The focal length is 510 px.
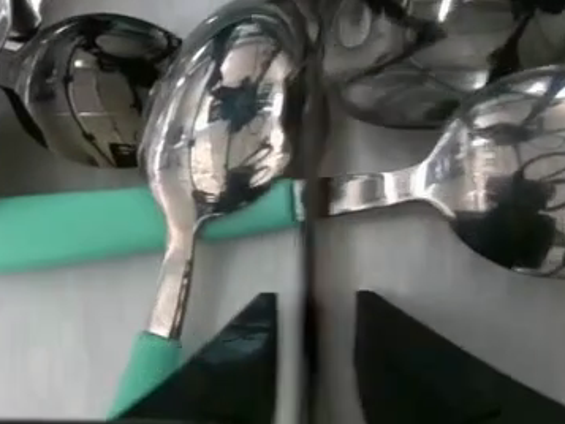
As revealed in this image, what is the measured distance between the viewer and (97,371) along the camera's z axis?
126 millimetres

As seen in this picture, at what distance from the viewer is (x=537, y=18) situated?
0.095 m

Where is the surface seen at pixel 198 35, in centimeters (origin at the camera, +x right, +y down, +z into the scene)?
(-1.7, -3.6, 10.7)

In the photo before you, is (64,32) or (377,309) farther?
(64,32)

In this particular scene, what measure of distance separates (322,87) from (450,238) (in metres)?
0.040

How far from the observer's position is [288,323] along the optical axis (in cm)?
11.1

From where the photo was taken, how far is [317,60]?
10.2cm

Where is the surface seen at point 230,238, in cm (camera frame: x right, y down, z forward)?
(-1.2, 0.6, 11.6)

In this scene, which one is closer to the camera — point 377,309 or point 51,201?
point 377,309

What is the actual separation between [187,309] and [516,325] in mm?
70

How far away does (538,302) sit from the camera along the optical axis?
0.098m

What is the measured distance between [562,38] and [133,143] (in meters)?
0.089

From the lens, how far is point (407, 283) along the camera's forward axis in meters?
0.106

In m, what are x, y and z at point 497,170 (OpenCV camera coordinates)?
(0.037, -0.007, 0.091)

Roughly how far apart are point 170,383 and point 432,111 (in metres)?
0.067

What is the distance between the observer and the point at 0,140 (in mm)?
141

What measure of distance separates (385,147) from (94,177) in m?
0.075

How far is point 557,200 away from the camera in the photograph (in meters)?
0.088

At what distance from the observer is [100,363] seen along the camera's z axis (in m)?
0.126

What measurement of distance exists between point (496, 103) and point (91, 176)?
0.096 metres
